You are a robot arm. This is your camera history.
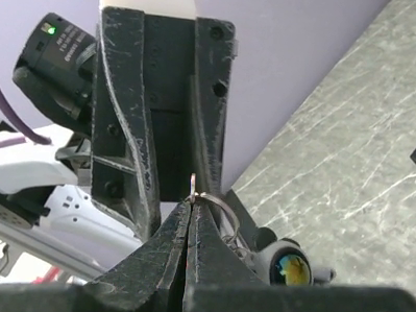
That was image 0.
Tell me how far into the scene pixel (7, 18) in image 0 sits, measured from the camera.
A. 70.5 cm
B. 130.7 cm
A. 70.5 cm
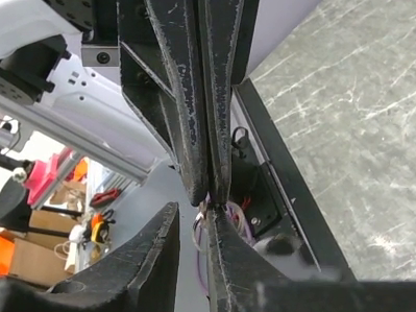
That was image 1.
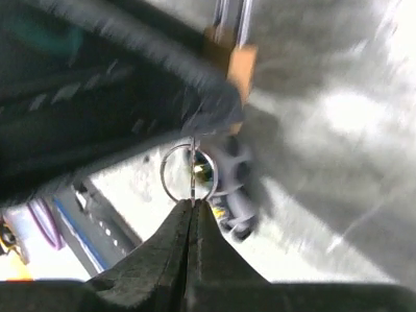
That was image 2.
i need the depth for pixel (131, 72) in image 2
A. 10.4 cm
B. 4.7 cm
A. 10.4 cm
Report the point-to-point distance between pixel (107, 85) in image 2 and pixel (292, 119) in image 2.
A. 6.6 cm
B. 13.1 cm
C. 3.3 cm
A. 6.6 cm
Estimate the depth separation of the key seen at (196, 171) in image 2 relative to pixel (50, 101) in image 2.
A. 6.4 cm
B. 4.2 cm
A. 6.4 cm
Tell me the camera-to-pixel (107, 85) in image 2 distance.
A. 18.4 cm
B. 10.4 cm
B. 10.4 cm
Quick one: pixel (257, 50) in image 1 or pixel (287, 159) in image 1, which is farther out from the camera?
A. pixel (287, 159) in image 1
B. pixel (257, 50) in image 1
B. pixel (257, 50) in image 1
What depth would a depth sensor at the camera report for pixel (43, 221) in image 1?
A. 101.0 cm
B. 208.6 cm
B. 208.6 cm
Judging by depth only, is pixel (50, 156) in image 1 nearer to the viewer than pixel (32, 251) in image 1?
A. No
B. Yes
B. Yes
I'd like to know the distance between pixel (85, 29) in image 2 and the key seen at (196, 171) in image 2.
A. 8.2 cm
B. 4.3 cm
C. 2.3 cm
A. 8.2 cm
